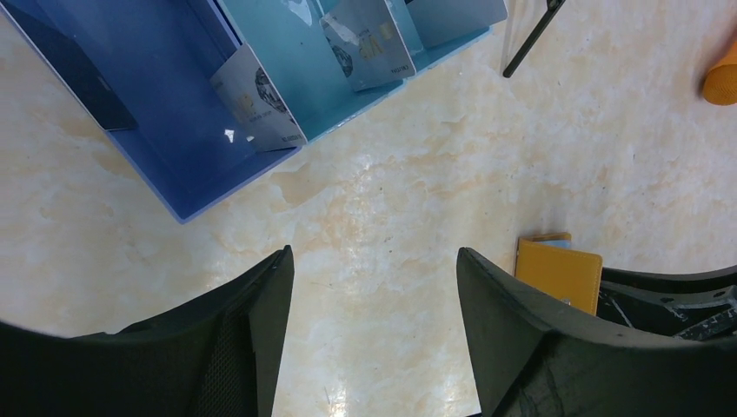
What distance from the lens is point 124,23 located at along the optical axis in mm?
215

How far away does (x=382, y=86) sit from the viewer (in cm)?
23.7

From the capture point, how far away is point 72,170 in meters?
0.22

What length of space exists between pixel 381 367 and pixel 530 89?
0.30 m

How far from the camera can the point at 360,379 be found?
1.113 ft

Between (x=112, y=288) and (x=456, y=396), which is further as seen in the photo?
(x=456, y=396)

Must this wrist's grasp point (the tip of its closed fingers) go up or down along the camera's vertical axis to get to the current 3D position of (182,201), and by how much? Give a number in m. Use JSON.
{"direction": "up", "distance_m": 0.024}

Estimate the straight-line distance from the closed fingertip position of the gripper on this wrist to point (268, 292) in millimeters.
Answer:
49

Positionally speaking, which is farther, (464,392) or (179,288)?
(464,392)

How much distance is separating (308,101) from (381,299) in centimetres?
17.7

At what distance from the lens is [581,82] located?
38.5 cm

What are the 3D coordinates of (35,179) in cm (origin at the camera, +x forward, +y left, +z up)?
(21.5, 19.7, 1.7)

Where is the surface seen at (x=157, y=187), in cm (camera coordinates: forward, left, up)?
(18.6, 10.8, 1.1)

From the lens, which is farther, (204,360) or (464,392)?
(464,392)

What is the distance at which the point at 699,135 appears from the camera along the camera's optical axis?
1.624ft

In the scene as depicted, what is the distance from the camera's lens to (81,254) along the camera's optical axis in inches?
9.12

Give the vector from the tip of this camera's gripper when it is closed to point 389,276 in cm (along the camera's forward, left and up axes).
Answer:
(18.2, -1.3, -4.1)

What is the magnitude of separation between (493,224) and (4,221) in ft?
1.20

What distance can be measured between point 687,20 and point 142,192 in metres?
0.59

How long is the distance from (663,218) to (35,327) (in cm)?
65.6

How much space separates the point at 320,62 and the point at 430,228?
0.552ft

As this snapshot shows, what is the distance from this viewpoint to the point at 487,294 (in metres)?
0.11

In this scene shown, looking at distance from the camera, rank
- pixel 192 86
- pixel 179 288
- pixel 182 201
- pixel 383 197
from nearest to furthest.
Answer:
pixel 182 201
pixel 192 86
pixel 179 288
pixel 383 197

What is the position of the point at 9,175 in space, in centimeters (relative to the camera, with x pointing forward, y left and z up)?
(21.0, 20.6, 1.9)

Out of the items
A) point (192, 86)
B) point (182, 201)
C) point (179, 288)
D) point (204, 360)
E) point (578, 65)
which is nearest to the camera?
point (204, 360)

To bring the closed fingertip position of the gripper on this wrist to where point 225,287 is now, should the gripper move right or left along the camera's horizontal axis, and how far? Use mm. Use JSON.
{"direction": "left", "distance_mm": 40}

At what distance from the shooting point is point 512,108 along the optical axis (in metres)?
0.35
